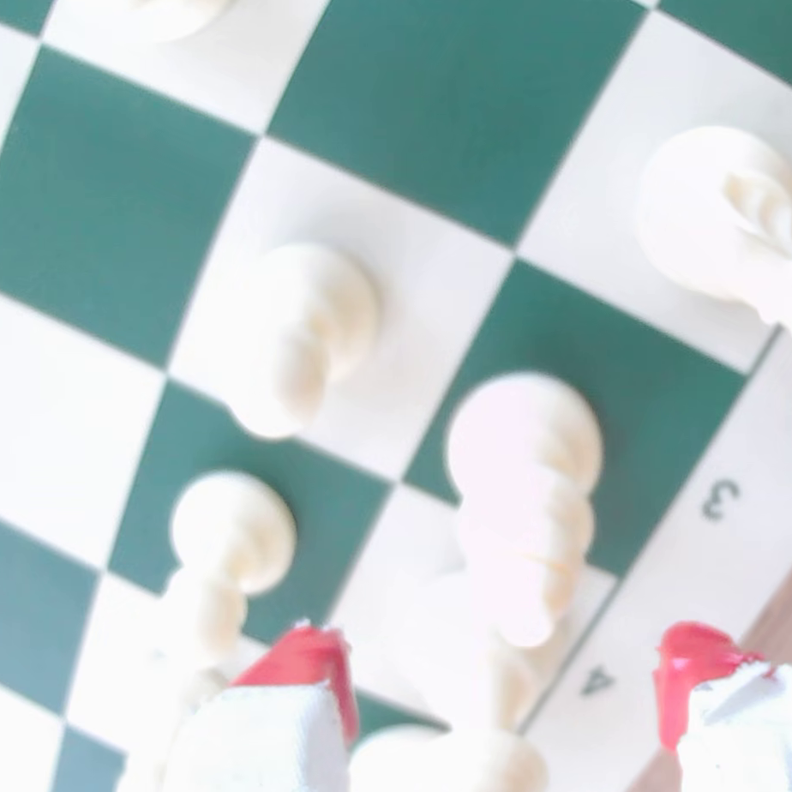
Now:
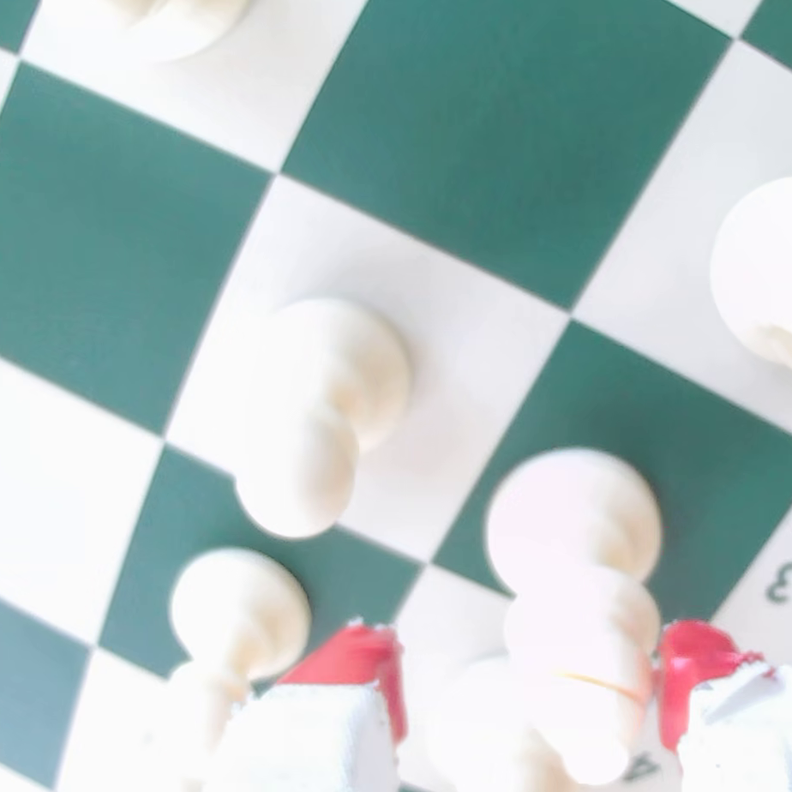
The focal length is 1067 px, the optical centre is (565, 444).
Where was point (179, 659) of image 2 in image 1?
[178, 571]
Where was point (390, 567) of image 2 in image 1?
[365, 486]
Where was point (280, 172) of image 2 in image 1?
[265, 135]
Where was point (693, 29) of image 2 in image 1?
[613, 2]
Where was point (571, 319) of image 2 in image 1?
[515, 257]
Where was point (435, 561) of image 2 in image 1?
[404, 479]
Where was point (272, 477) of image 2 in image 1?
[256, 386]
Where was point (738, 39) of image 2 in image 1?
[654, 9]
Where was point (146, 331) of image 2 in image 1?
[150, 277]
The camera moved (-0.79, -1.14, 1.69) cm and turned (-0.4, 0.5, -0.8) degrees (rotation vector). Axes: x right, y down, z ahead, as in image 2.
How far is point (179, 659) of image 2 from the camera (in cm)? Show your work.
In image 1: (178, 571)
Lens distortion: too large to triangulate
Estimated depth: about 13.8 cm
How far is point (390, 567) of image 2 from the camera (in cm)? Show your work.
In image 1: (365, 486)
Lens distortion: small
With the camera's turn undone = (365, 486) rotated by (0.4, -0.5, 0.8) degrees = (355, 476)
Parallax in y = 476 - 567 = -91 px
Pixels from centre = 476 - 444 = 32 px
Depth = (focal length * move down - pixels from centre * move ahead) / parallax = (1067 * (-1.14) - 32 * 1.69) / (-91) = (-1216.38 - 54.08) / (-91) = -1270.46 / (-91) = 14.0 cm
